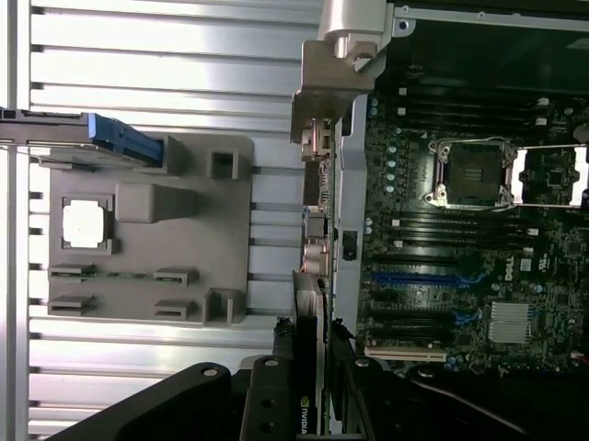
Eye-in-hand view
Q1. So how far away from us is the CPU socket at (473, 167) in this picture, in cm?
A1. 38.5 centimetres, roughly.

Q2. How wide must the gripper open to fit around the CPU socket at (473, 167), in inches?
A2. Close to 3.2 inches.

